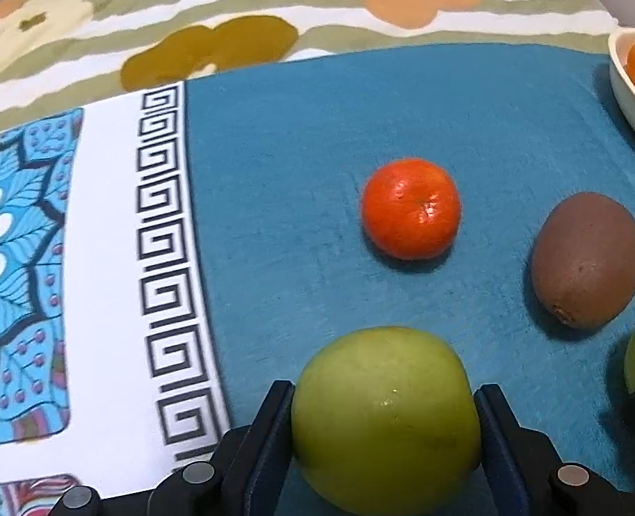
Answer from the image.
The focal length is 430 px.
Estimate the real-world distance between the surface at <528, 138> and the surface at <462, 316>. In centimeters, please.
approx. 11.7 cm

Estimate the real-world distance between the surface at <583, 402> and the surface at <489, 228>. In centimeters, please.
approx. 8.6 cm

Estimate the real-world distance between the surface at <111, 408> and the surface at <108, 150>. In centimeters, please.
approx. 12.9 cm

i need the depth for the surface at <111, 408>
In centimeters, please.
approx. 13.7 cm

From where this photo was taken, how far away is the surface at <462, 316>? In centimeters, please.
approx. 15.7 cm

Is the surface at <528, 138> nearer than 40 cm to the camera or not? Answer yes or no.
yes

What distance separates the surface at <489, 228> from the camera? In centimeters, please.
approx. 17.7 cm

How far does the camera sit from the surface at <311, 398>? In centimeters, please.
approx. 9.3 cm

